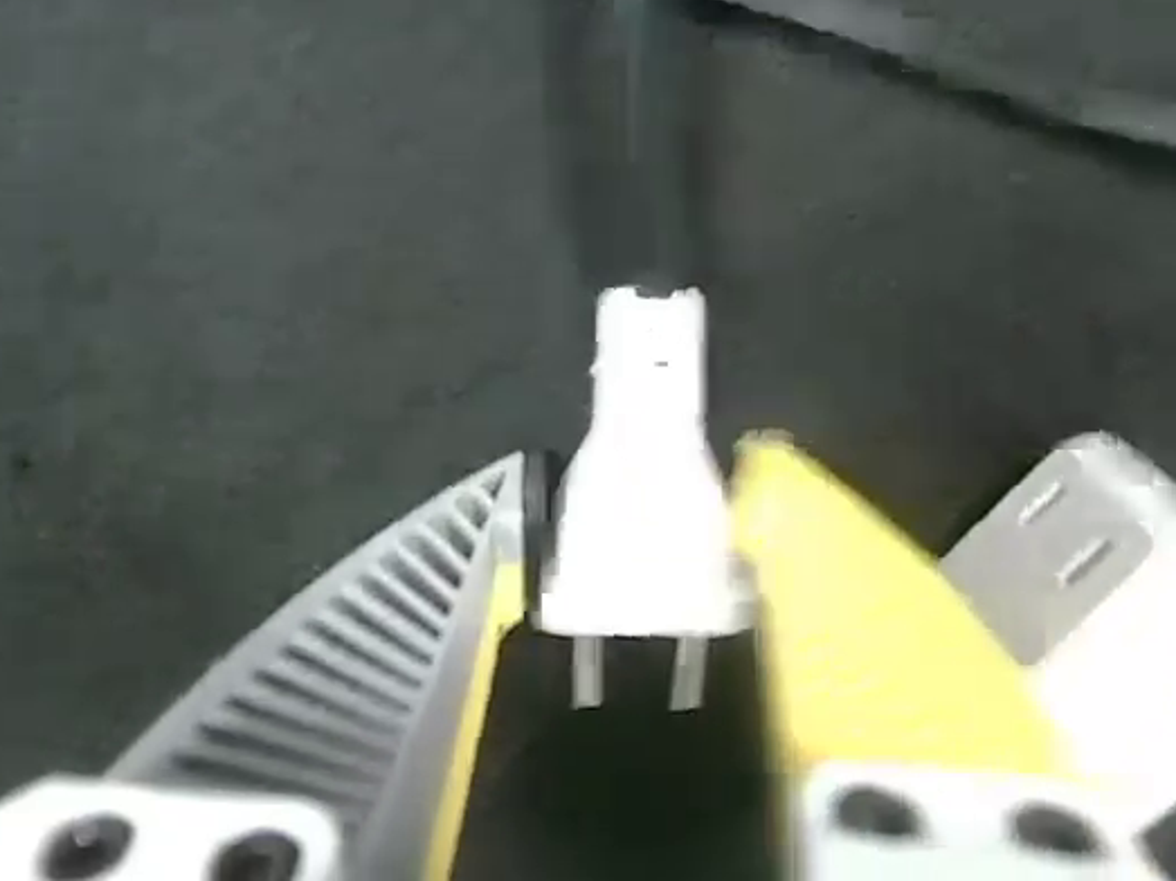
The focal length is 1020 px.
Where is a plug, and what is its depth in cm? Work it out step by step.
Position in the image: (644, 389)
Opposite edges: (643, 637), (658, 296)
Size in pixels = sqrt((658 - 643)^2 + (637 - 296)^2) = 341 px
Physical size: about 3.8 cm
Depth = focal length * physical size / size in pixels = 1020 * 3.8 / 341 = 11.4 cm
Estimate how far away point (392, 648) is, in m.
0.095
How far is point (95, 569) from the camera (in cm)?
12.1
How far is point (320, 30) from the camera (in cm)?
11.1
